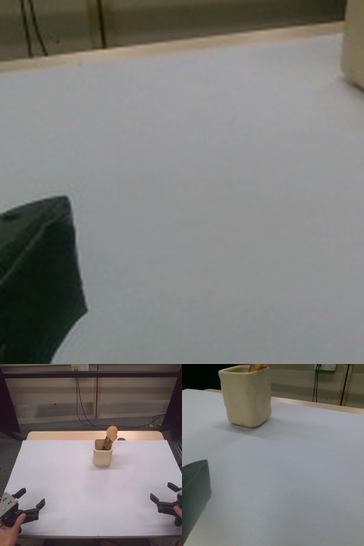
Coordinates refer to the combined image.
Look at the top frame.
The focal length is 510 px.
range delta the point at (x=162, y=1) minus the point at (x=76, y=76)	113.7 cm
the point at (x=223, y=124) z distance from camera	36.0 cm
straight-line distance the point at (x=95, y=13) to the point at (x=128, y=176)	130.9 cm
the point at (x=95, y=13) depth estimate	150.9 cm
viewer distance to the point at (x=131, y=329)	21.1 cm
